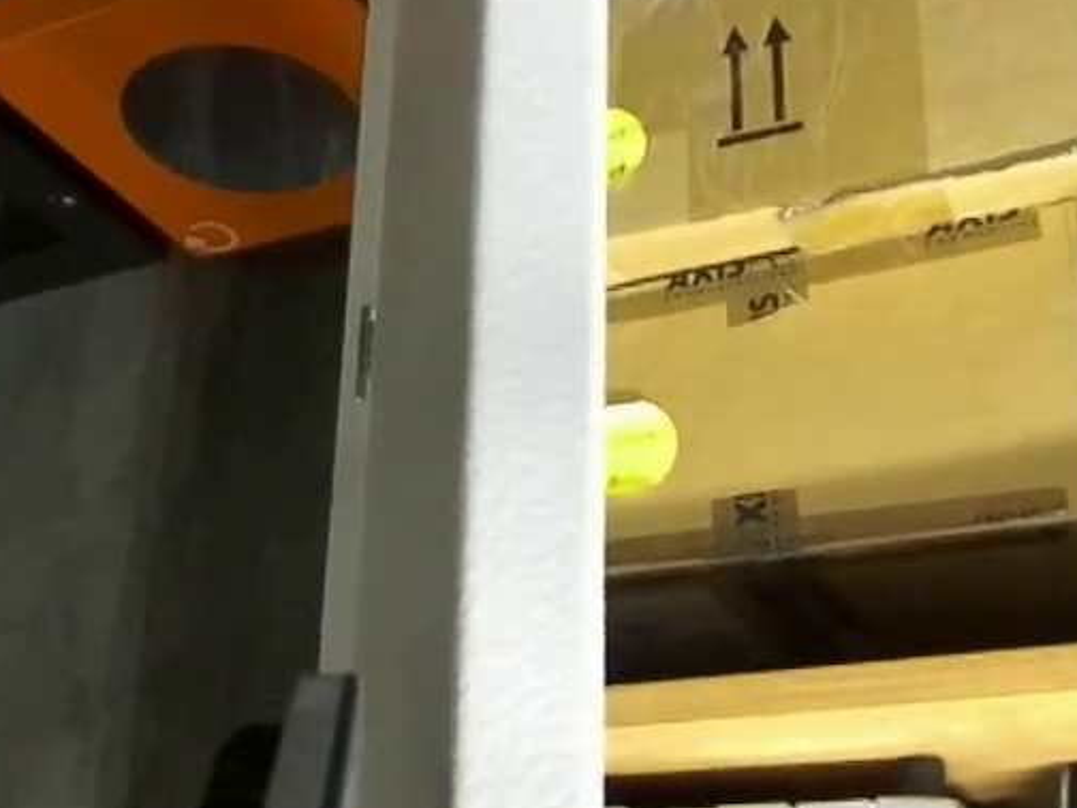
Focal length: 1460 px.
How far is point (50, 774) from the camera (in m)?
1.28
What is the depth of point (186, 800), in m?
1.22
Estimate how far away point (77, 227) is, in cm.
139.1
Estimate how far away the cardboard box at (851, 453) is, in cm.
87.2
